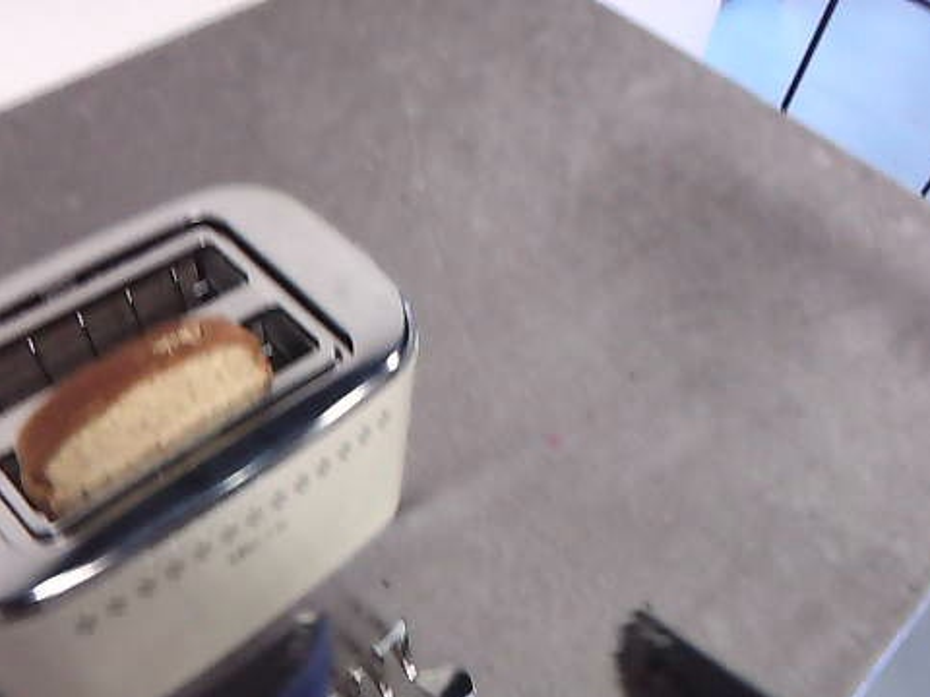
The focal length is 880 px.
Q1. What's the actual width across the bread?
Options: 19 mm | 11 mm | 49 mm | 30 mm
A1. 49 mm

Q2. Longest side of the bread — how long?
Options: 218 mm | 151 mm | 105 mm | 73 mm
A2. 105 mm

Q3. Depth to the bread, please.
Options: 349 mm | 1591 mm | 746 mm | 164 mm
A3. 349 mm

